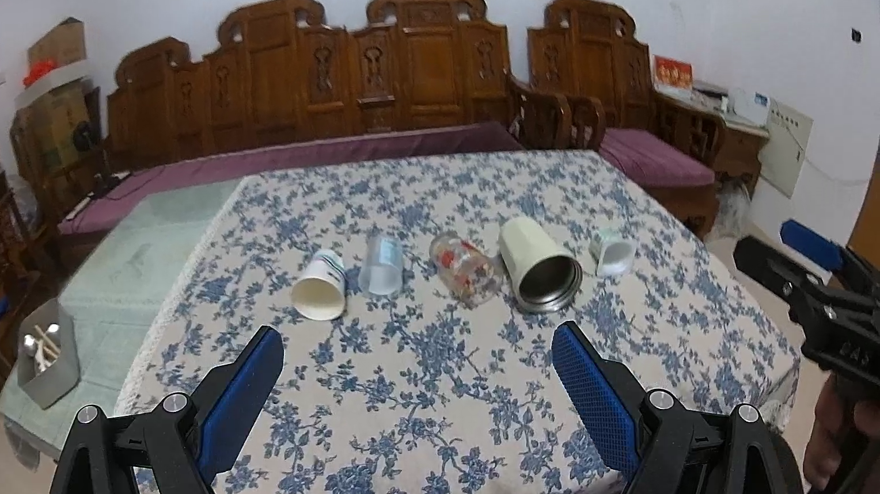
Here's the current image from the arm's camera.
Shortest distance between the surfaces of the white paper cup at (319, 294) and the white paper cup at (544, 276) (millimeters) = 208
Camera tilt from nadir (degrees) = 54
